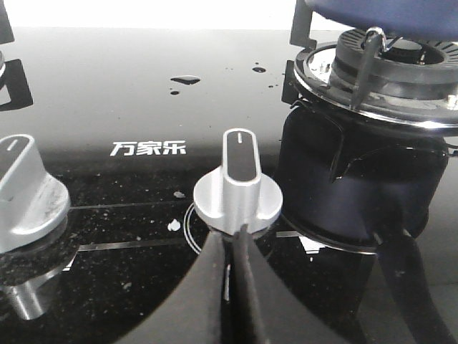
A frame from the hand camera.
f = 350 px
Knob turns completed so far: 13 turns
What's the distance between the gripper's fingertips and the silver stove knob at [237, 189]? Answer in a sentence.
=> The silver stove knob at [237, 189] is 0.031 m away.
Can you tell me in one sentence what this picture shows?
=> It shows a close-up of a glossy black gas stove with silver knobs, white Chinese lettering, and a dark rounded object on the right, with dark blurry shapes in the foreground.
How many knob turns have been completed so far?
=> 13 turns
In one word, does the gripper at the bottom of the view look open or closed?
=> Closed
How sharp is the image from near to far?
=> The stove surface is fairly clear, but the dark shapes closest to the camera are blurry.
